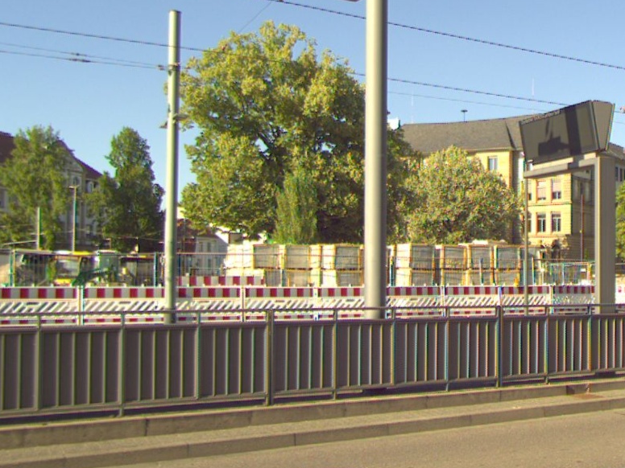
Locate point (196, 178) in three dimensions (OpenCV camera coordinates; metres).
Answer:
(-9.09, -4.30, 65.79)

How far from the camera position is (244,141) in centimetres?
5984

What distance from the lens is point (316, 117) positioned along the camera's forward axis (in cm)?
6247

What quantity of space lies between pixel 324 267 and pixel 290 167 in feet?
113

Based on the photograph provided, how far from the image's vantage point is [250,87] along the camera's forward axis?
62.9 m

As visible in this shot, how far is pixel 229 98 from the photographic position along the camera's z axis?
63.9 meters

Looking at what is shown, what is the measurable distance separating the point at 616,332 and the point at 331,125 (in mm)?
55100

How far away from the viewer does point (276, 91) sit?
201ft

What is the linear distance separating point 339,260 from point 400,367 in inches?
697

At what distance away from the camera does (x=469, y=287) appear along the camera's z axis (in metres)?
25.6

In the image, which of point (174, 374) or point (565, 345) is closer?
point (174, 374)

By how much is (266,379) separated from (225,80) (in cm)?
5636

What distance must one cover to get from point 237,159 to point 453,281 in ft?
128

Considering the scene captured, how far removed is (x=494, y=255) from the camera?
1062 inches

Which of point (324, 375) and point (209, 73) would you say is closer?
point (324, 375)

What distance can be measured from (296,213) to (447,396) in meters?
42.5

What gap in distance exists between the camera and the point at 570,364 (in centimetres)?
974

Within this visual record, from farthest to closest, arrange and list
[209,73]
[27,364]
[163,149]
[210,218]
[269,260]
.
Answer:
1. [210,218]
2. [209,73]
3. [269,260]
4. [163,149]
5. [27,364]

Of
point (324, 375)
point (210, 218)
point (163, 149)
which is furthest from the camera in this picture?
point (210, 218)

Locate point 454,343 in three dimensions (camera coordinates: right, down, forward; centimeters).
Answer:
(165, 123, 905)

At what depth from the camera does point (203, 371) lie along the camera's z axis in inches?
317

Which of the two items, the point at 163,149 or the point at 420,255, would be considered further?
the point at 420,255

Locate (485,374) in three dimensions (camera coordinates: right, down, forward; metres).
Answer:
(2.06, 1.61, 9.23)
